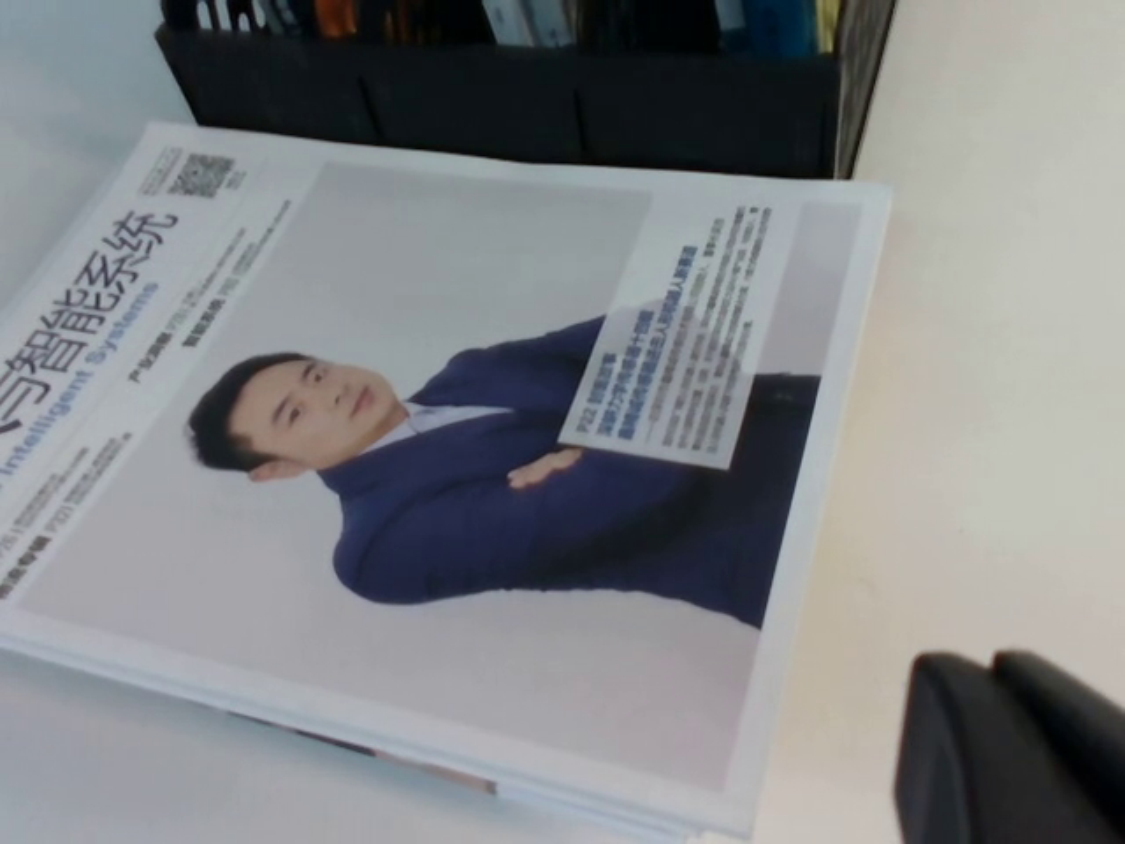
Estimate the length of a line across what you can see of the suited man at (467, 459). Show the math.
Real size ≈ 18.4 cm
Opposite edges: (194, 444), (794, 479)
Apparent size = √((794 − 194)² + (479 − 444)²) = 601 px
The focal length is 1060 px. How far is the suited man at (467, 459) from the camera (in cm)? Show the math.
Distance from the camera = focal length × real size ÷ apparent size = 1060 × 18.4 ÷ 601 = 32.5 cm
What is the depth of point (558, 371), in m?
0.330
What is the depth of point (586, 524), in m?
0.293
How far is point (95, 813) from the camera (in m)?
0.315
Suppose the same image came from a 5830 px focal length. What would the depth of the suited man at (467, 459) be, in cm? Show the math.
Distance from the camera = focal length × real size ÷ apparent size = 5830 × 18.4 ÷ 601 = 178.5 cm
